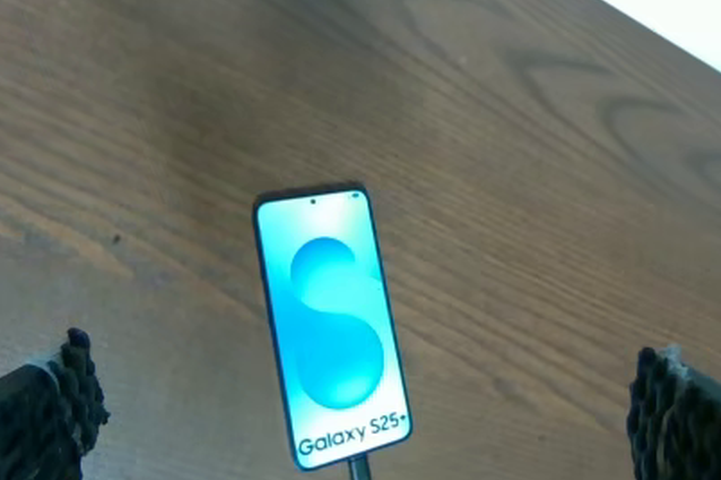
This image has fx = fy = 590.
Prompt: Relative to my fingertips, how far to the side is the phone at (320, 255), in cm?
Response: left 3.1

Prompt: How far does the arm still need to advance before the fingertips are even with the phone, in cm?
Response: 22.8

